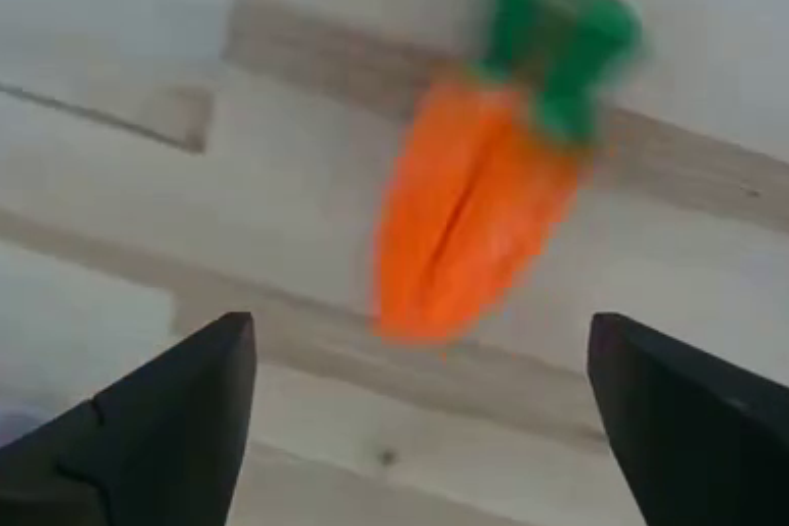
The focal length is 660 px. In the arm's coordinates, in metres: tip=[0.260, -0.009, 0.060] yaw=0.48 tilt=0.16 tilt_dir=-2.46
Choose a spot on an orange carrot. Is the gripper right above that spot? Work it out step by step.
Orange carrot: at (474, 221)
Spot straight below the gripper: (458, 231)
Offset right in the picture ≈ 0.004 m
Offset up in the picture ≈ 0.003 m
Picture right, in the arm's axes = (cos(yaw), sin(yaw)) = (cos(0.48), sin(0.48)) = (0.887, 0.462)
Picture up, in the arm's axes = (-sin(yaw), cos(yaw)) = (-0.462, 0.887)
Move = offset right * picture right + offset up * picture up = 0.004 * (0.887, 0.462) + 0.003 * (-0.462, 0.887) = (0.002, 0.005) m
Target = tip + move = (0.260, -0.009) + (0.002, 0.005) = (0.262, -0.004) m
Length of the move = sqrt(0.002^2 + 0.005^2) = 0.005 m
Lined up (within 0.02 m)? 0.005 < 0.02, so yes
